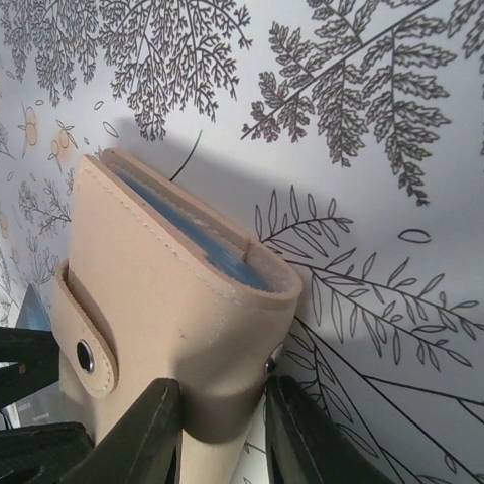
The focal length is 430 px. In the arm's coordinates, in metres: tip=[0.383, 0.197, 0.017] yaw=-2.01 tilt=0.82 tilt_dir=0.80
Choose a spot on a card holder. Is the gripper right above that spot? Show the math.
Card holder: at (176, 294)
Spot straight below the gripper: (230, 399)
Error right in the image ≈ -0.005 m
Error up in the image ≈ 0.025 m
Image right, in the arm's axes = (cos(yaw), sin(yaw)) = (cos(-2.01), sin(-2.01)) = (-0.425, -0.905)
Image up, in the arm's axes = (-sin(yaw), cos(yaw)) = (0.905, -0.425)
Move = error right × image right + error up × image up = -0.005 × (-0.425, -0.905) + 0.025 × (0.905, -0.425) = (0.025, -0.006) m
New position = tip + move = (0.383, 0.197) + (0.025, -0.006) = (0.408, 0.191) m
Distance to move = √(0.025² + (-0.006)²) = 0.026 m
Lined up (within 0.02 m)? 0.026 ≥ 0.02, so no
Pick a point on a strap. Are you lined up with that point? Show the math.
Strap: at (76, 330)
Spot straight below the gripper: (230, 399)
Error right in the image ≈ -0.054 m
Error up in the image ≈ 0.004 m
Image right, in the arm's axes = (cos(yaw), sin(yaw)) = (cos(-2.01), sin(-2.01)) = (-0.425, -0.905)
Image up, in the arm's axes = (-sin(yaw), cos(yaw)) = (0.905, -0.425)
Move = error right × image right + error up × image up = -0.054 × (-0.425, -0.905) + 0.004 × (0.905, -0.425) = (0.027, 0.047) m
New position = tip + move = (0.383, 0.197) + (0.027, 0.047) = (0.410, 0.244) m
Distance to move = √(0.027² + 0.047²) = 0.054 m
Lined up (within 0.02 m)? 0.054 ≥ 0.02, so no
